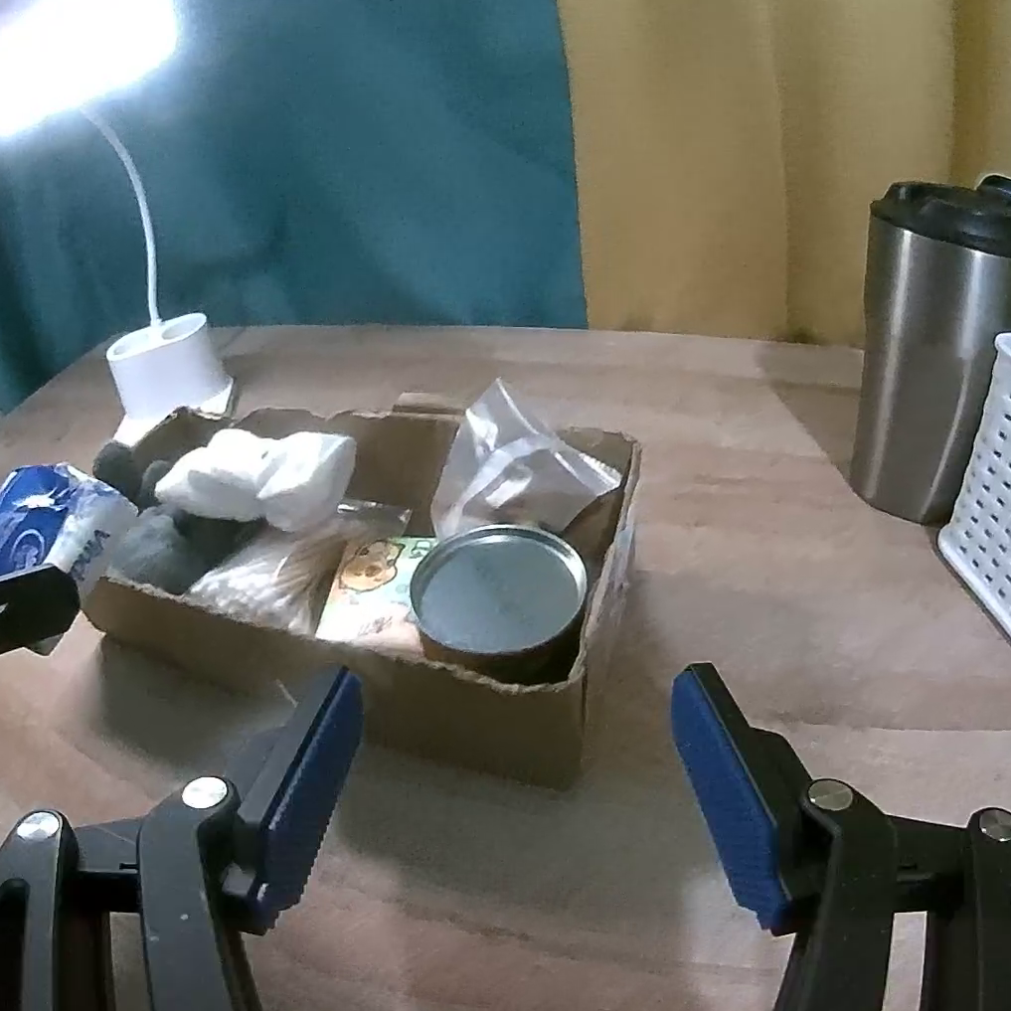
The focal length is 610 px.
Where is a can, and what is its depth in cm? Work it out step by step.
Location: (500, 594)
Edge pixels: (411, 584), (582, 616)
Size in the image = sqrt((582 - 411)**2 + (616 - 584)**2) = 174 px
Actual size ~ 5.4 cm
Distance from the camera = focal length * actual size / size in the image = 610 * 5.4 / 174 = 18.9 cm
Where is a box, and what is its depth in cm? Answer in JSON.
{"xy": [433, 711], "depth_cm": 17.8}
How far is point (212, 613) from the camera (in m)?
0.183
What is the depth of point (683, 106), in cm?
33.7
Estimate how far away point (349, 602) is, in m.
0.238
